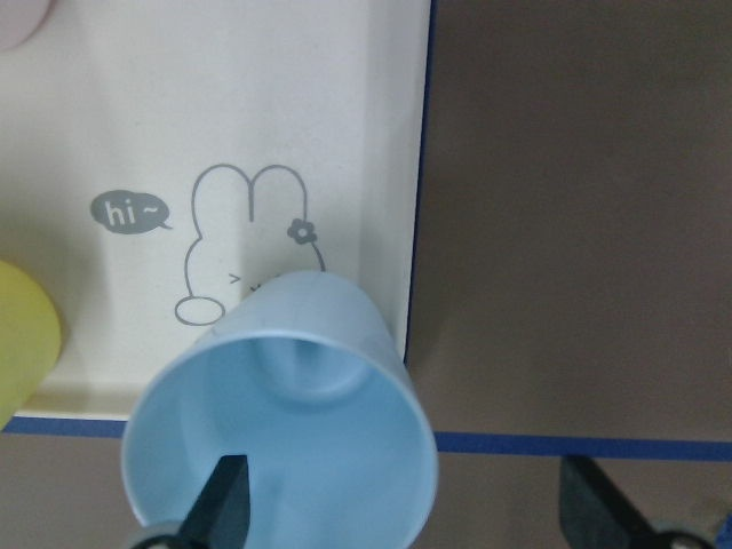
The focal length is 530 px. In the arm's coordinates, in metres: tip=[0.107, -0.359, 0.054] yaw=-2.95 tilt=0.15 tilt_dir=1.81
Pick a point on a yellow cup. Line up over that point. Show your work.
Yellow cup: at (29, 319)
Where the gripper would land: (410, 466)
Error right in the image ~ -0.129 m
Error up in the image ~ 0.038 m
Image right, in the arm's axes = (cos(yaw), sin(yaw)) = (cos(-2.95), sin(-2.95)) = (-0.982, -0.190)
Image up, in the arm's axes = (-sin(yaw), cos(yaw)) = (0.190, -0.982)
Move = error right * image right + error up * image up = -0.129 * (-0.982, -0.190) + 0.038 * (0.190, -0.982) = (0.134, -0.013) m
Goal = tip + move = (0.107, -0.359) + (0.134, -0.013) = (0.241, -0.372) m
Length of the move = sqrt(0.134**2 + (-0.013)**2) = 0.135 m
Lined up already (within 0.02 m)? 0.135 >= 0.02, so no
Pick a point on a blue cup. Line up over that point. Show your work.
Blue cup: at (295, 383)
Where the gripper would land: (410, 466)
Error right in the image ~ -0.042 m
Error up in the image ~ 0.001 m
Image right, in the arm's axes = (cos(yaw), sin(yaw)) = (cos(-2.95), sin(-2.95)) = (-0.982, -0.190)
Image up, in the arm's axes = (-sin(yaw), cos(yaw)) = (0.190, -0.982)
Move = error right * image right + error up * image up = -0.042 * (-0.982, -0.190) + 0.001 * (0.190, -0.982) = (0.041, 0.007) m
Goal = tip + move = (0.107, -0.359) + (0.041, 0.007) = (0.148, -0.352) m
Length of the move = sqrt(0.041**2 + 0.007**2) = 0.042 m
Lined up already (within 0.02 m)? 0.042 >= 0.02, so no
